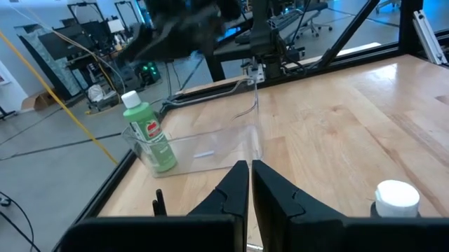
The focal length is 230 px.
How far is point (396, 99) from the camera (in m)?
0.446
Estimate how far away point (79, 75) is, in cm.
395.3
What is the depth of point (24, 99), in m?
4.845
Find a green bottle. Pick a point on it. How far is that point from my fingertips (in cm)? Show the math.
Where the fingertips would meet: at (247, 167), depth ≈ 11.0 cm
Green bottle: at (139, 115), depth ≈ 39.2 cm
Ahead = object depth - fingertip depth = 39.2 - 11.0 = 28.2 cm
Right of the fingertips ≈ -16.1 cm
Down from the fingertips ≈ -4.1 cm
Total distance = sqrt(ahead^2 + right^2 + down^2) = sqrt(28.2^2 + (-16.1)^2 + (-4.1)^2) = 32.7 cm
